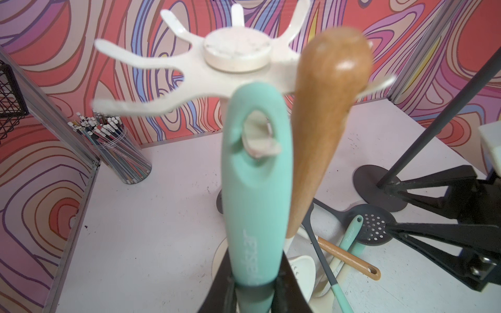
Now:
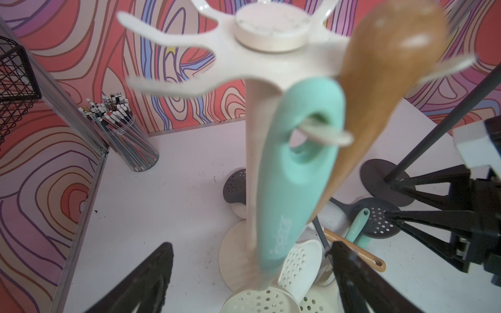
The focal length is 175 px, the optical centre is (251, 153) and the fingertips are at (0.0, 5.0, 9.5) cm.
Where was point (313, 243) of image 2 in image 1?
[305, 259]
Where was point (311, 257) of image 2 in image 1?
[304, 274]
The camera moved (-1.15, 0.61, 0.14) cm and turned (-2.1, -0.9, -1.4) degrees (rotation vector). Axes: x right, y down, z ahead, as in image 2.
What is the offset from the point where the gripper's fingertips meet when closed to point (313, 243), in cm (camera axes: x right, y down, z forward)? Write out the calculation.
Same point in image 1: (305, 259)
Lens distortion: small
Without the rotation = (305, 259) rotated by (2.1, 0.9, 1.4) degrees = (304, 252)
Disparity in x = 304 - 313 = -9 px, too small to triangulate
Estimated depth ≈ 23.9 cm
Right of the camera ≈ 8.4 cm
Down from the camera ≈ 11.4 cm
Offset = (right, down, depth) - fingertips = (8.4, 11.4, 23.9) - (0.0, 5.0, 9.5) = (8.4, 6.4, 14.4) cm
Between the fingers? no
